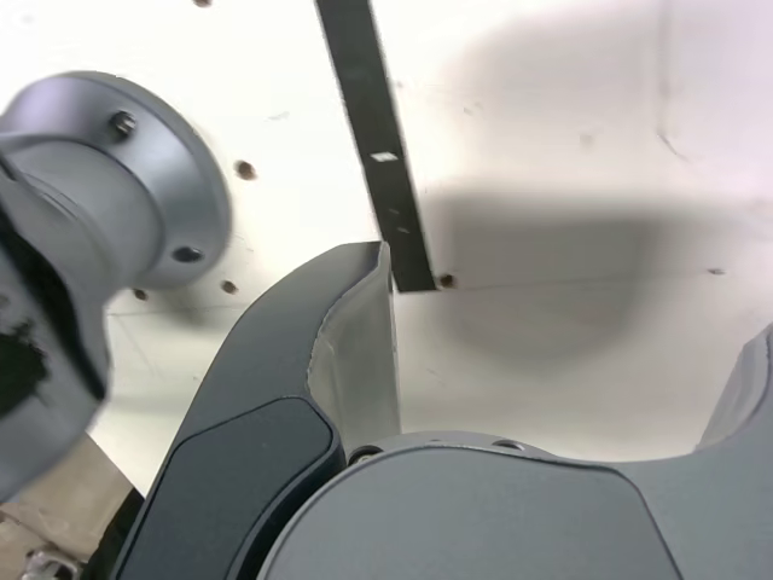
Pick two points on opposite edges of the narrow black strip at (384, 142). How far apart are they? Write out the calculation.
Actual size ≈ 1.8 cm
Edge pixels: (358, 150), (401, 138)
Size in pixels = √((401 − 358)² + (150 − 138)²) = 45 px
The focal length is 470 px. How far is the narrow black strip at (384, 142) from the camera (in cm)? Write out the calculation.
Distance = focal length × actual size / size in pixels = 470 × 1.8 / 45 = 18.8 cm
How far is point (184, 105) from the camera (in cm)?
19.5
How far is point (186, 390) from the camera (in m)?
0.31
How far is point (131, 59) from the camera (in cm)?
18.8
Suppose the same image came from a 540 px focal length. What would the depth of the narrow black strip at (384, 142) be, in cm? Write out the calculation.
Distance = focal length × actual size / size in pixels = 540 × 1.8 / 45 = 21.6 cm
